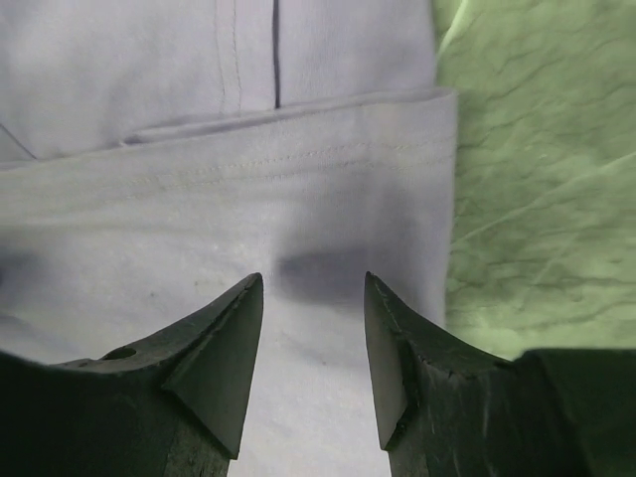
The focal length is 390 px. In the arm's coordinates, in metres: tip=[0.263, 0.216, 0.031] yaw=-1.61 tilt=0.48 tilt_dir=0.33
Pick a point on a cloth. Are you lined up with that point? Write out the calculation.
Cloth: at (197, 188)
Where the gripper would land: (319, 268)
Error right in the image ~ -0.047 m
Error up in the image ~ 0.033 m
Image right, in the arm's axes = (cos(yaw), sin(yaw)) = (cos(-1.61), sin(-1.61)) = (-0.039, -0.999)
Image up, in the arm's axes = (-sin(yaw), cos(yaw)) = (0.999, -0.039)
Move = error right * image right + error up * image up = -0.047 * (-0.039, -0.999) + 0.033 * (0.999, -0.039) = (0.035, 0.046) m
Goal = tip + move = (0.263, 0.216) + (0.035, 0.046) = (0.298, 0.262) m
Distance to move = sqrt(0.035**2 + 0.046**2) = 0.058 m
Lined up (within 0.02 m)? 0.058 >= 0.02, so no
